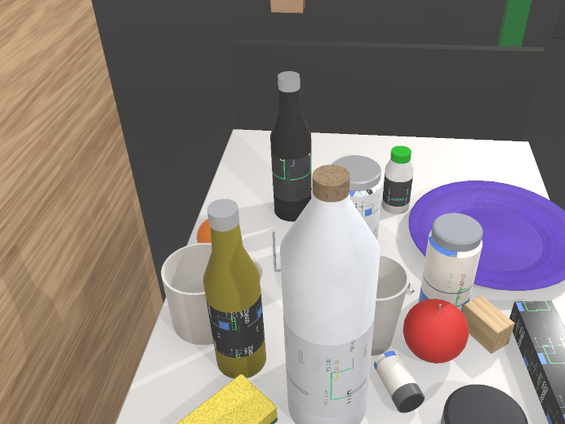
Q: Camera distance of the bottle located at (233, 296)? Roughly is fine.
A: 599mm.
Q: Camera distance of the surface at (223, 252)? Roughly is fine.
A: 580mm.
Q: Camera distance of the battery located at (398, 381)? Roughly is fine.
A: 636mm.
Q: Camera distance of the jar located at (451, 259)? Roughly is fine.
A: 667mm.
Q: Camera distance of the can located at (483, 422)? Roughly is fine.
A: 589mm.
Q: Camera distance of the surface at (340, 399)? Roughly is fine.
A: 578mm.
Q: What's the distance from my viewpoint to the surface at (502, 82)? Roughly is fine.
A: 1082mm.
